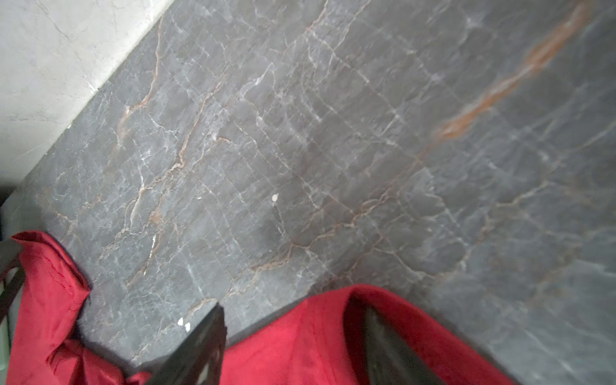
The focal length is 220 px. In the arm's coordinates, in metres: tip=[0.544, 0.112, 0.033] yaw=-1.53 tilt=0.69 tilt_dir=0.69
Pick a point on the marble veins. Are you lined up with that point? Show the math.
Marble veins: pixel (186, 147)
Spot straight below the gripper: (306, 302)
Offset right in the picture ≈ -0.088 m
Offset up in the picture ≈ 0.084 m
Picture right, in the arm's axes = (cos(yaw), sin(yaw)) = (cos(-1.53), sin(-1.53)) = (0.041, -0.999)
Picture up, in the arm's axes = (-sin(yaw), cos(yaw)) = (0.999, 0.041)
Move = offset right * picture right + offset up * picture up = -0.088 * (0.041, -0.999) + 0.084 * (0.999, 0.041) = (0.080, 0.091) m
New position = tip + move = (0.544, 0.112) + (0.080, 0.091) = (0.624, 0.203) m
Length of the move = sqrt(0.080^2 + 0.091^2) = 0.121 m
Lined up (within 0.02 m)? 0.121 >= 0.02, so no
